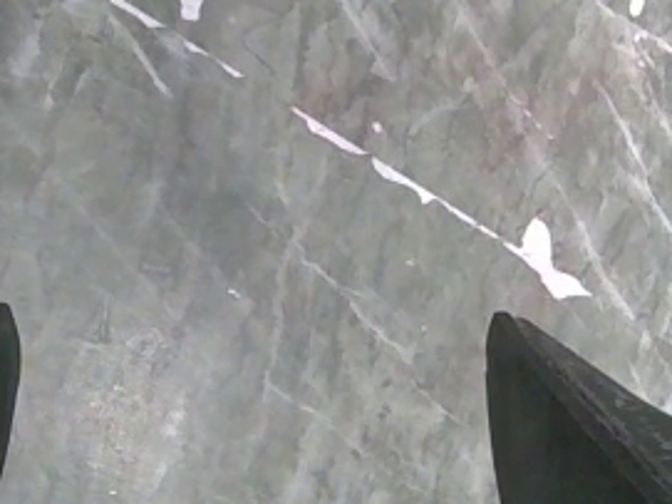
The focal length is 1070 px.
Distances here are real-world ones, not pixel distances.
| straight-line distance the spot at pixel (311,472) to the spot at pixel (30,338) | 87 mm |
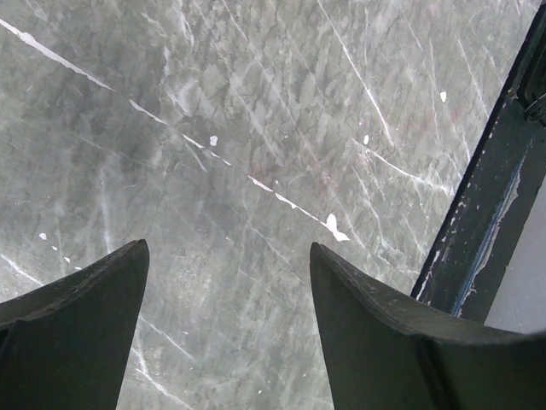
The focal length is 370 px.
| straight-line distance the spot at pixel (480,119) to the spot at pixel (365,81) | 162 mm |
